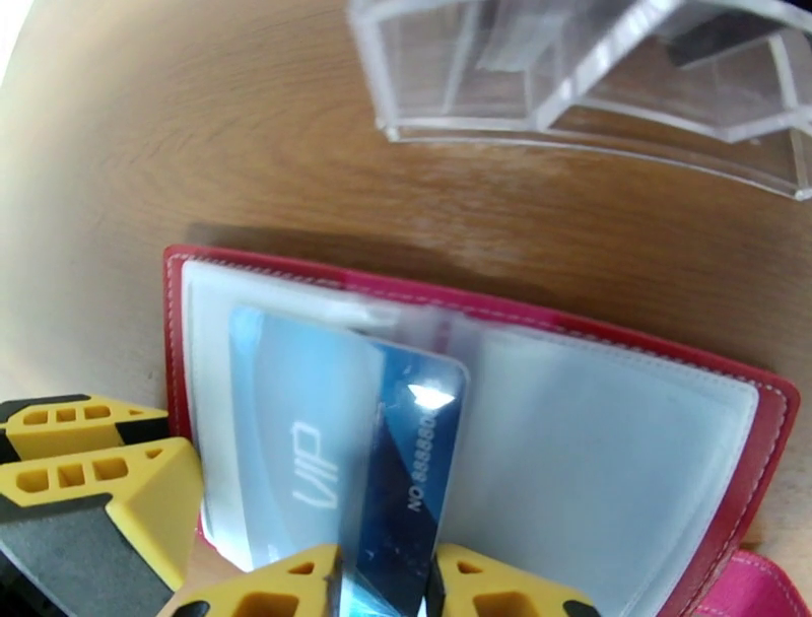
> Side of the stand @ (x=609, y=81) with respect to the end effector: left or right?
Right.
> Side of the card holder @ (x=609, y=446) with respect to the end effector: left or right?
Right.
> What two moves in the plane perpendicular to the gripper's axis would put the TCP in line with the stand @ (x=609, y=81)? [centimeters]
Right by 3.9cm / up by 9.9cm.
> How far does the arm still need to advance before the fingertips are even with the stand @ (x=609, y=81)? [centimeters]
~2.3cm.
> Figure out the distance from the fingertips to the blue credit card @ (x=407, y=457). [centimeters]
~2.7cm.
